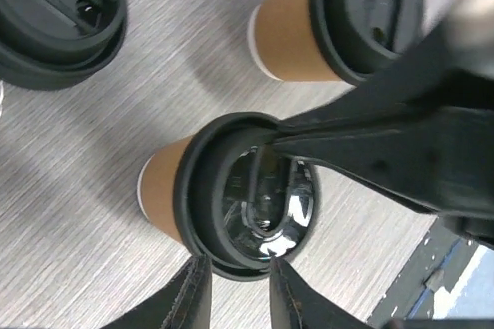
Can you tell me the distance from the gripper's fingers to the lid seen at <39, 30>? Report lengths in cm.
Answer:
14.3 centimetres
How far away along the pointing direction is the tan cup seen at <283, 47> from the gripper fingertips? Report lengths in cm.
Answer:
16.9 centimetres
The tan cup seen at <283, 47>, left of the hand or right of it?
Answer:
Right
